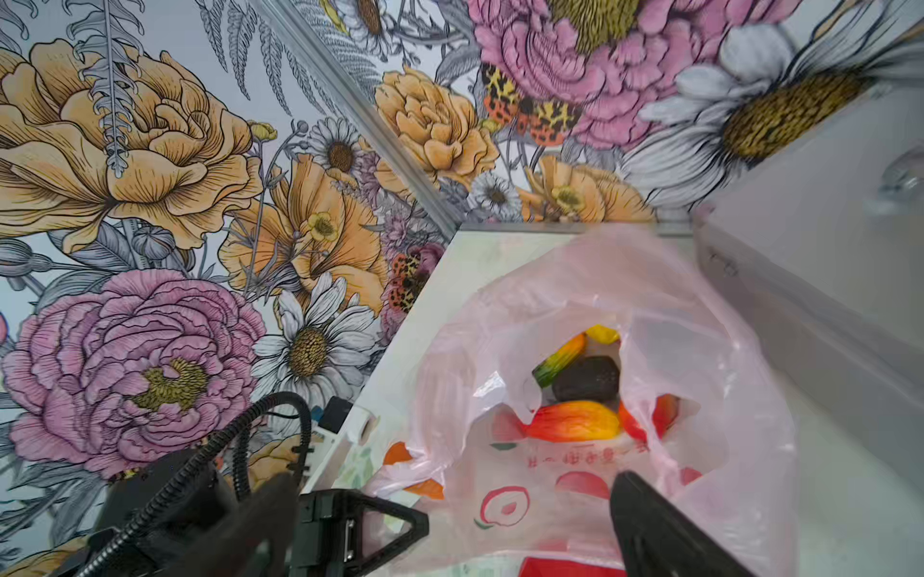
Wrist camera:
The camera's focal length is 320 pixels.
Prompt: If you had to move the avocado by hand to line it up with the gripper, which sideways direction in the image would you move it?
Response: left

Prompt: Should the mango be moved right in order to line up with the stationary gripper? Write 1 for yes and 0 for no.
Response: 0

